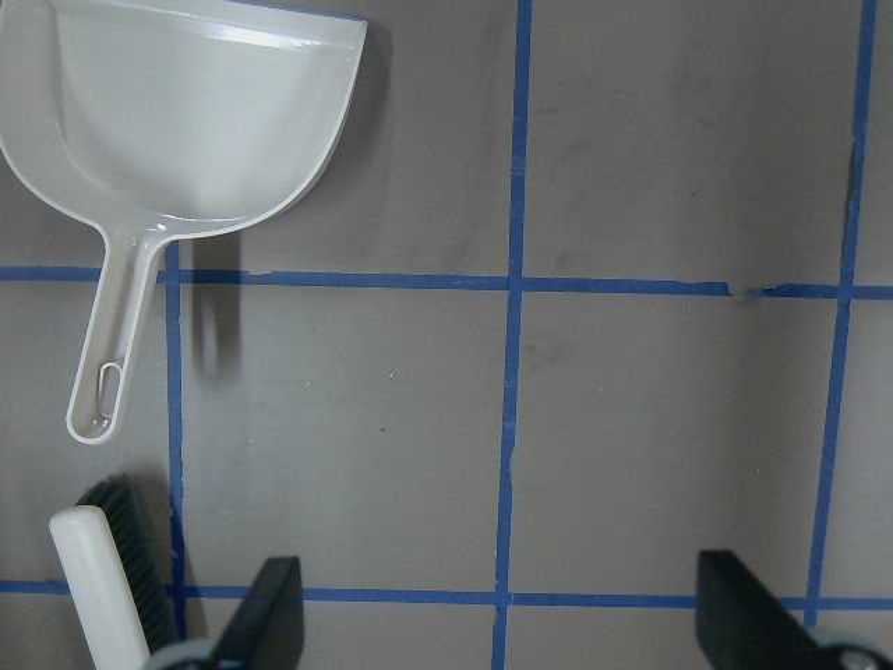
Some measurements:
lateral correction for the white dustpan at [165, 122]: Left: 210 mm.
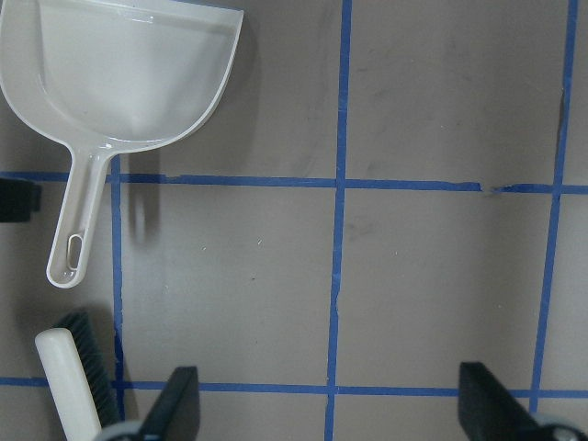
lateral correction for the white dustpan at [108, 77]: Left: 210 mm.
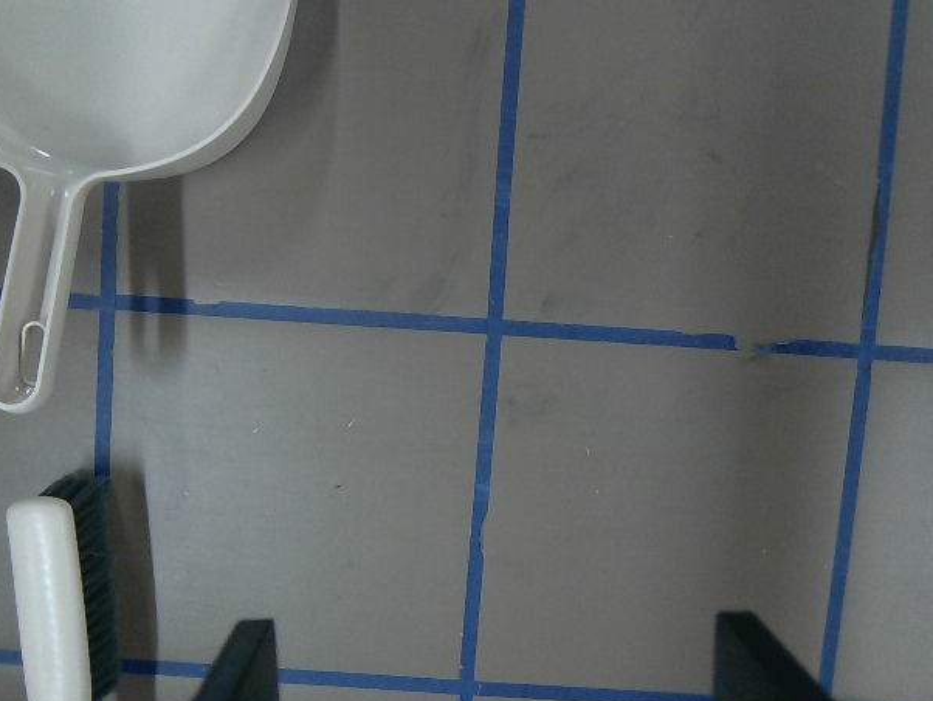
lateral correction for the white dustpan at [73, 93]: Left: 238 mm.
